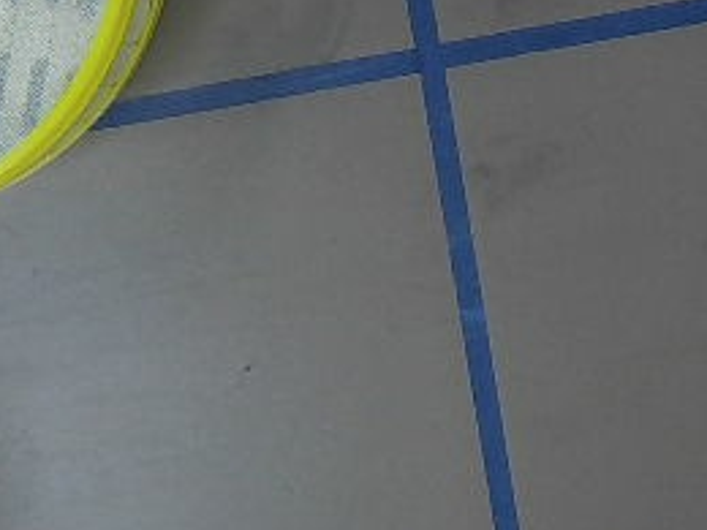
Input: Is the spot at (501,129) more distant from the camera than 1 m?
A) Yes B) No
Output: B
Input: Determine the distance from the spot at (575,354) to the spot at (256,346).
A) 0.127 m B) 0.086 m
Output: A
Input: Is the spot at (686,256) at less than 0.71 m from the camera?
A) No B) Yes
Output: B
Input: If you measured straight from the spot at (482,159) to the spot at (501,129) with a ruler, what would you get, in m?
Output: 0.014 m.
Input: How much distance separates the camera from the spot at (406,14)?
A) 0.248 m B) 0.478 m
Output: B
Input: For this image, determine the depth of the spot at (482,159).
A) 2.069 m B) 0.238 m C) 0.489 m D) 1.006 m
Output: C
